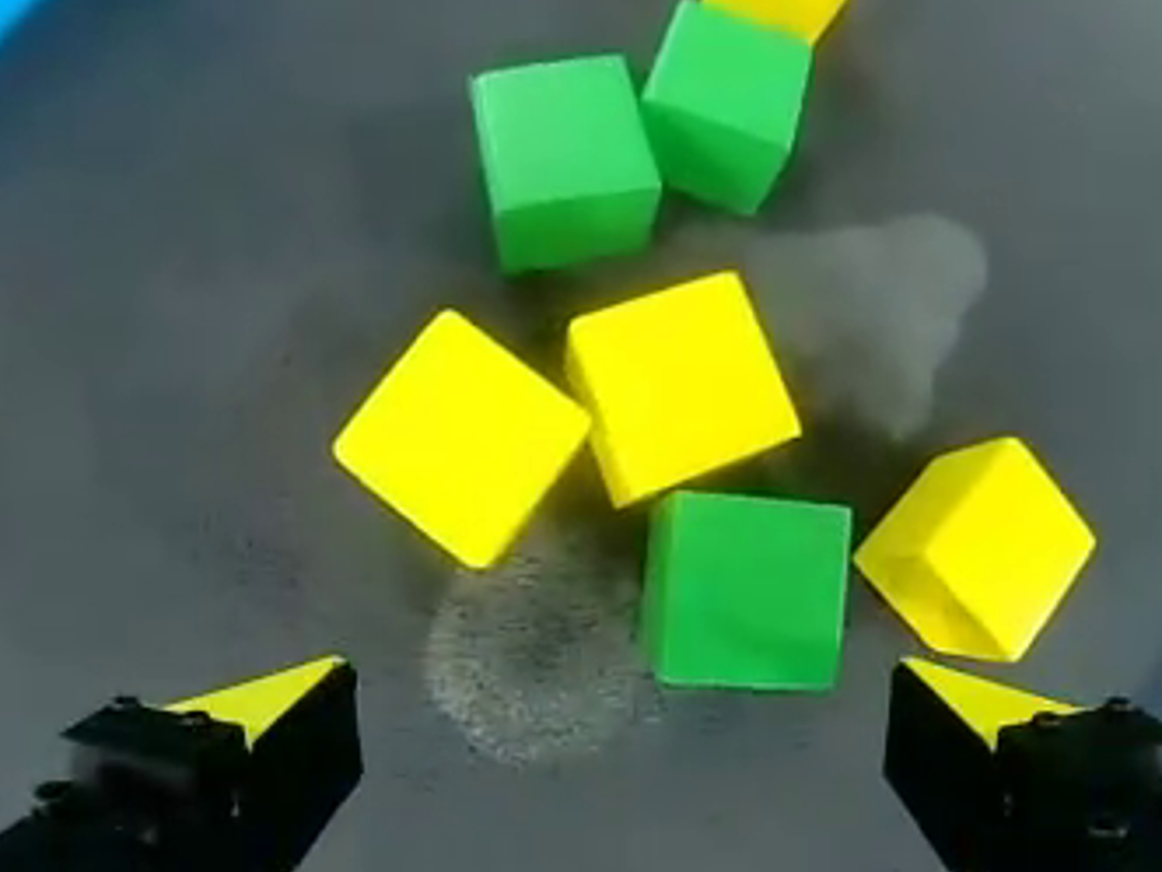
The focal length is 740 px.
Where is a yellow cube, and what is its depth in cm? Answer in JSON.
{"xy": [460, 436], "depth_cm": 10.9}
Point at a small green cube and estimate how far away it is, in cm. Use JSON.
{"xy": [722, 96], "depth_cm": 12.9}
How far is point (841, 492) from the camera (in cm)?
14.4
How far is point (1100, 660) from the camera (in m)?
0.144
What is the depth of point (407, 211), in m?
0.145
